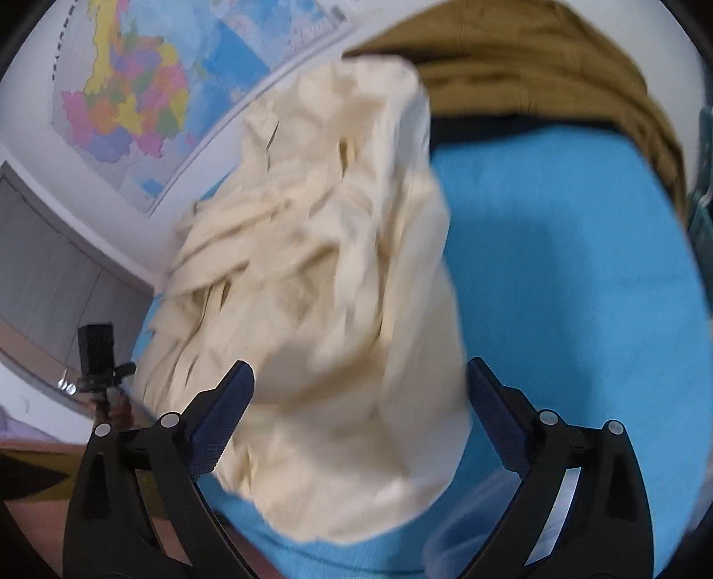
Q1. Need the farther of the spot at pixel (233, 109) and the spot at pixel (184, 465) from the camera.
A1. the spot at pixel (233, 109)

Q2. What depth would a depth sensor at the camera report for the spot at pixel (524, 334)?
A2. 122mm

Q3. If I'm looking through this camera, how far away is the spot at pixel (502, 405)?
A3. 77mm

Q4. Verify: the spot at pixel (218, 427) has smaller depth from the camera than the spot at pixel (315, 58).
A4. yes

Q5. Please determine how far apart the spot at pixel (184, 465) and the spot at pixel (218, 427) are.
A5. 27mm

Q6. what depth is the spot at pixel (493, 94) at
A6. 155mm

